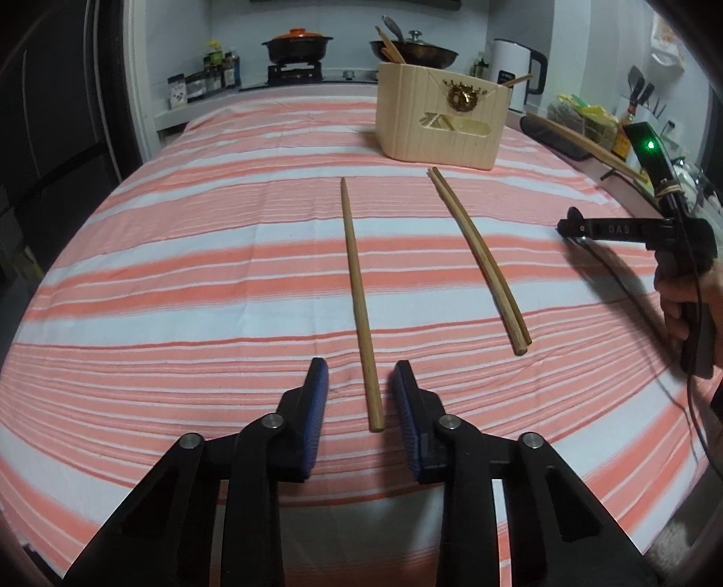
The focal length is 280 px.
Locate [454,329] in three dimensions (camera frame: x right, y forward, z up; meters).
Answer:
(0.052, 0.145, -0.017)

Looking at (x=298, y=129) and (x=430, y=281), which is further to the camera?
(x=298, y=129)

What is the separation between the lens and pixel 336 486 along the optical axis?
9.0 centimetres

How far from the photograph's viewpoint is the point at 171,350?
0.411 ft

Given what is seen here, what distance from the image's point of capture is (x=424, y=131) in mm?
280

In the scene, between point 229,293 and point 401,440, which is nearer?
point 401,440

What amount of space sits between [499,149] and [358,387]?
0.49 meters

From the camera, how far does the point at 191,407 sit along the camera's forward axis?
4.17 inches

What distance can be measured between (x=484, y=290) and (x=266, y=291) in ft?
0.44

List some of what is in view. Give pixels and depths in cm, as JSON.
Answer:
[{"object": "single wooden chopstick", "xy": [356, 289], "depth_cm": 16.1}]

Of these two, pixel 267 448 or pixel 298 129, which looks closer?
pixel 267 448

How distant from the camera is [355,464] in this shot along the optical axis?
0.317 ft

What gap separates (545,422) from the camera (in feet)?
0.35

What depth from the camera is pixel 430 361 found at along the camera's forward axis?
5.15 inches

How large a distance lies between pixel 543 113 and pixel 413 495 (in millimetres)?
1151

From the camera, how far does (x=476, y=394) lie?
119mm

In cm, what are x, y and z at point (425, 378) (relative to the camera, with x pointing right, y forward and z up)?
(3.1, 12.5, -3.7)

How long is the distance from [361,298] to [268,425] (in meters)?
0.10
